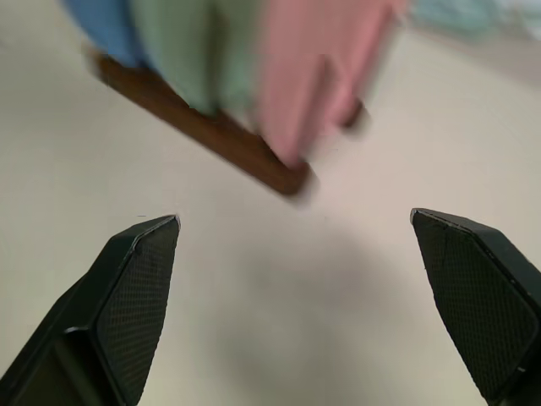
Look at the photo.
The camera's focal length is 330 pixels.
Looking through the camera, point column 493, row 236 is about 7.3 centimetres away.
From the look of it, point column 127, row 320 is 6.6 centimetres from the camera.
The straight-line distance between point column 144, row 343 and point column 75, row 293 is 2.1 centimetres.
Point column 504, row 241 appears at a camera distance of 7.2 centimetres.
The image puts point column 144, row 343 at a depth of 7.4 centimetres.
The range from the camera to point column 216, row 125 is 24.8 centimetres.
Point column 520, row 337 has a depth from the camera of 5.9 centimetres.
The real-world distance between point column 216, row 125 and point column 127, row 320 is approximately 19.8 centimetres.
